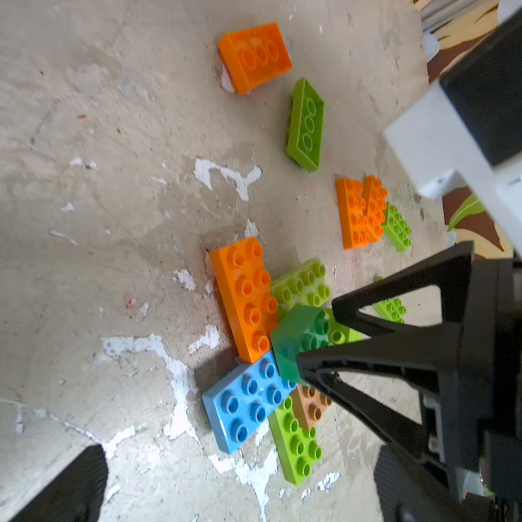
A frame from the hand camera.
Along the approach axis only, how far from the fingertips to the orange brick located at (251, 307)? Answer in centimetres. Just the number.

9.5

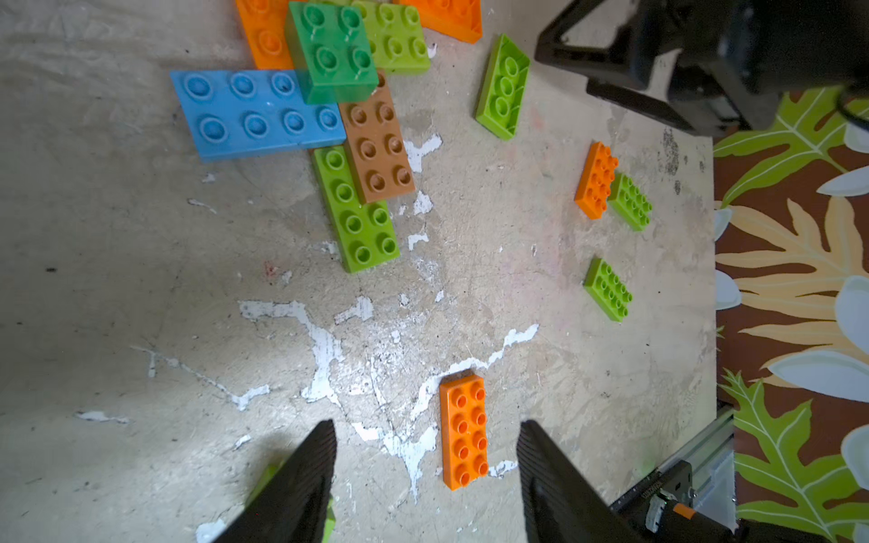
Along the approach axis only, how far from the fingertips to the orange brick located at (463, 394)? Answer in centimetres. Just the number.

8.2

